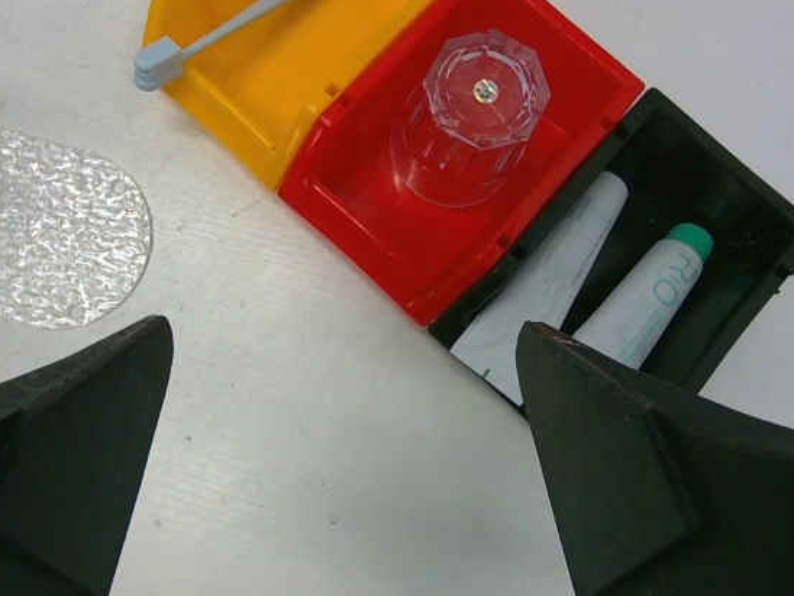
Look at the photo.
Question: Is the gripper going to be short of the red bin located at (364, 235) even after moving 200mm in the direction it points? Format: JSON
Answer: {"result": false}

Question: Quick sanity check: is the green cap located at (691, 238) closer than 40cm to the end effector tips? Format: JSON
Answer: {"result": true}

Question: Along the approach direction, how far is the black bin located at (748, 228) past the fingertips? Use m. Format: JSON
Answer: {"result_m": 0.147}

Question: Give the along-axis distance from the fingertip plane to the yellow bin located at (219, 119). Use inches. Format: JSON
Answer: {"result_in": 8.1}

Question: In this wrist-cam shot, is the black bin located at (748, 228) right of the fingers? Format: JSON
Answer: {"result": true}

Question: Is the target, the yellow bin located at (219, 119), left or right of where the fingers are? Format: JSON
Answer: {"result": "left"}

